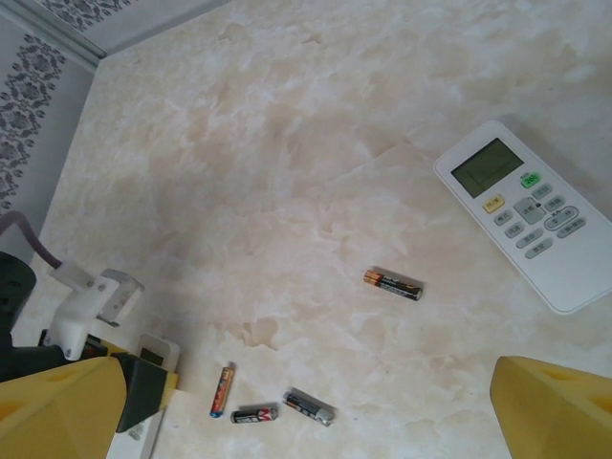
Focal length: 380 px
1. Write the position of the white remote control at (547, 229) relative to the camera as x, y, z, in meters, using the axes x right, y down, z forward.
(0.145, -0.003, 0.224)
